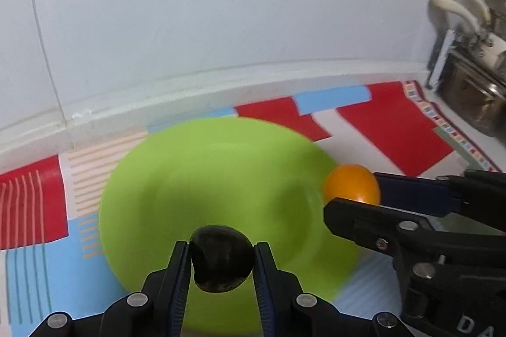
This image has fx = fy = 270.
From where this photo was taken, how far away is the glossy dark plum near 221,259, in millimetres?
101mm

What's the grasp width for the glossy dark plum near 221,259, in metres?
0.026m

